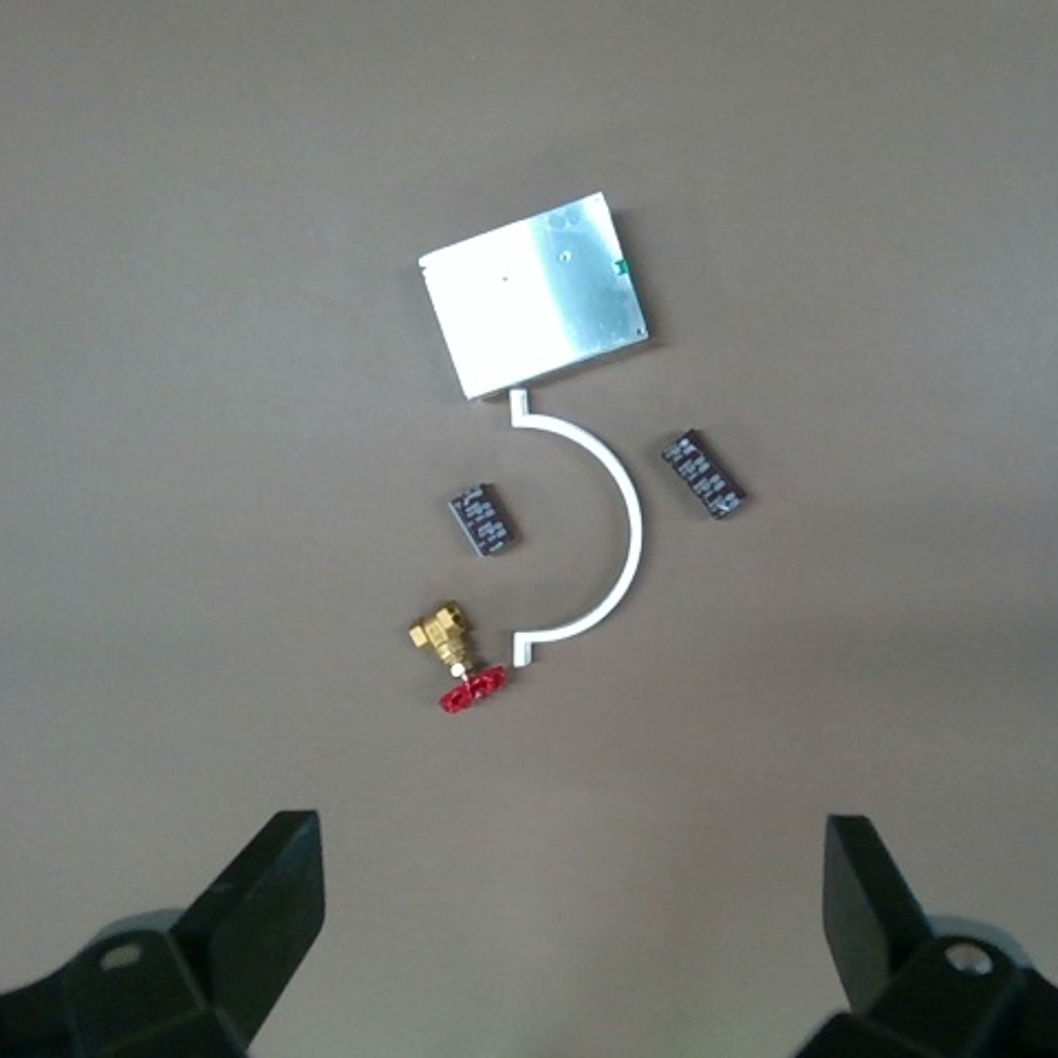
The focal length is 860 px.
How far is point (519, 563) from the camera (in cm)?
63.0
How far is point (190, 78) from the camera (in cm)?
58.9
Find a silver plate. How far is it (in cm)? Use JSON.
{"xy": [534, 296], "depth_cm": 56.7}
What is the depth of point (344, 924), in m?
0.679
